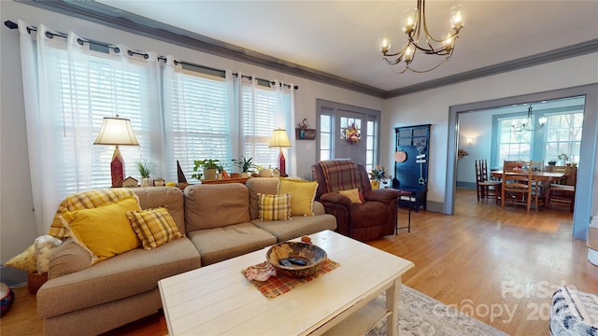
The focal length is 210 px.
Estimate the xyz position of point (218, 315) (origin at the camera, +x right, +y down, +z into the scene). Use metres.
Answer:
(-0.36, 0.66, 0.96)

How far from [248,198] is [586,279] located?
133 inches

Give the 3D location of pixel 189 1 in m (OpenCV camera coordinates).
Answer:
(-1.03, -1.57, 2.02)

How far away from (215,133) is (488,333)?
3.18m

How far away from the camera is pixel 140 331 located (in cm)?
146

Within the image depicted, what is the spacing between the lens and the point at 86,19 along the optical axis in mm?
2104

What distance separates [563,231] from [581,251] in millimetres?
822

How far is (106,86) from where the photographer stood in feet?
7.14

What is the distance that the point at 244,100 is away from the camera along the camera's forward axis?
3.03m

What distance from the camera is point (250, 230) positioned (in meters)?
2.08

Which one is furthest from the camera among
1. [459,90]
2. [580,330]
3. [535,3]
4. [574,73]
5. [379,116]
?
[379,116]

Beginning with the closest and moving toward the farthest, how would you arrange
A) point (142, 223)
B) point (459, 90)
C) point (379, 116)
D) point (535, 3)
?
point (142, 223)
point (535, 3)
point (459, 90)
point (379, 116)

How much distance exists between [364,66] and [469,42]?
1.37m

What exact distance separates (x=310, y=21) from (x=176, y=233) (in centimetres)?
252

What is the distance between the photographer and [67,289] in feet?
3.98

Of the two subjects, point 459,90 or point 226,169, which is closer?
point 226,169

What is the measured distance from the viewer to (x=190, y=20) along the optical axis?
2.32 metres

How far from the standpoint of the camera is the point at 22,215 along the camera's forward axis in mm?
1945

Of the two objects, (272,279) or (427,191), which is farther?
(427,191)

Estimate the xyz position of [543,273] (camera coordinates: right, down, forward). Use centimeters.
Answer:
(242, 104, 213)

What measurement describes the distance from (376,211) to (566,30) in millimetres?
3057

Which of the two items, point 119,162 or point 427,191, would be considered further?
point 427,191

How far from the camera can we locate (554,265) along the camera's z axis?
2.26 m
